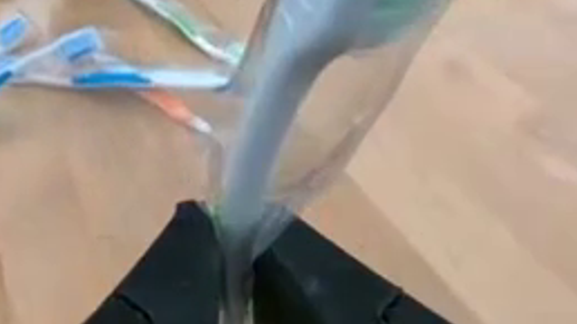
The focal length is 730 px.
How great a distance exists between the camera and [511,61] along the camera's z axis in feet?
1.627

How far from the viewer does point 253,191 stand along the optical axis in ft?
0.308

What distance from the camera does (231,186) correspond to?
9.5 centimetres

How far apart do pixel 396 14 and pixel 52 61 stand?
16.01 inches

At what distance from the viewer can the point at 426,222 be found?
372 millimetres

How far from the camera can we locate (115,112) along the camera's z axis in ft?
1.448

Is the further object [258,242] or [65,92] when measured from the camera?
[65,92]

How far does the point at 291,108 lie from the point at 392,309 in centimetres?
2.8

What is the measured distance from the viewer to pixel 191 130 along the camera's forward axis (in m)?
0.428

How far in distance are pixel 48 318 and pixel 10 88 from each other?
20.6cm

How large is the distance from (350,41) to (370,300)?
3.0cm

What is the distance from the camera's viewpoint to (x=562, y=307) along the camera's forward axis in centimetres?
33.4

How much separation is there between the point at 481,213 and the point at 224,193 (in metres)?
0.301

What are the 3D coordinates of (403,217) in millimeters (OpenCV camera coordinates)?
(54, 27, 374)

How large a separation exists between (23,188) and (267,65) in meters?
0.325

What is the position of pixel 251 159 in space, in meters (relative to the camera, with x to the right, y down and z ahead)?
(-0.005, 0.000, 0.093)

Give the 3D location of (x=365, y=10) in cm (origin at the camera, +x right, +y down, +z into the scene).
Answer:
(0.9, -1.8, 8.6)

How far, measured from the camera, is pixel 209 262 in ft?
0.273

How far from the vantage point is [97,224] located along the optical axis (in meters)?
0.360
